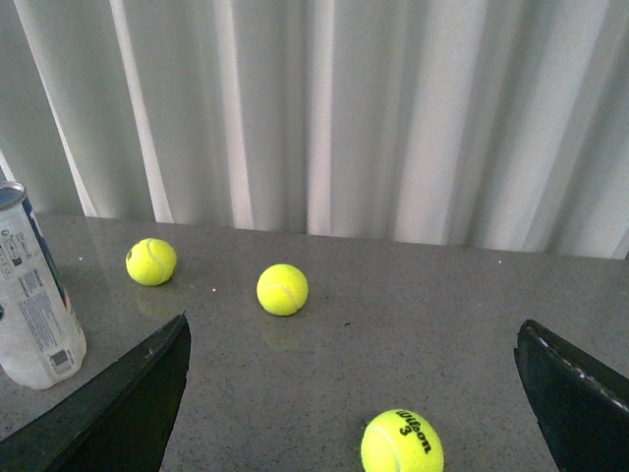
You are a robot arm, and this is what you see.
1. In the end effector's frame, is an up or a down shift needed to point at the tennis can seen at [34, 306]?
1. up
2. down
2
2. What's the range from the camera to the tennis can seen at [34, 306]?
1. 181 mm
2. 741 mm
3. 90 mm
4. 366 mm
4
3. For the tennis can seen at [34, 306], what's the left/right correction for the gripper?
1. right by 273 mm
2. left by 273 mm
2
